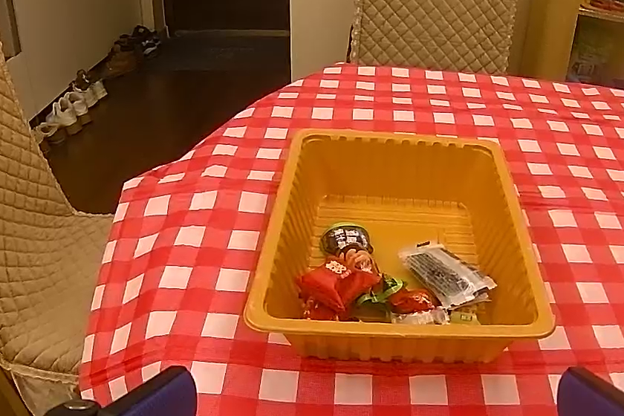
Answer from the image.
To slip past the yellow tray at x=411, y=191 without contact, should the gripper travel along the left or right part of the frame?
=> Left
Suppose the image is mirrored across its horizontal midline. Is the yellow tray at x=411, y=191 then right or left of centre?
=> Right
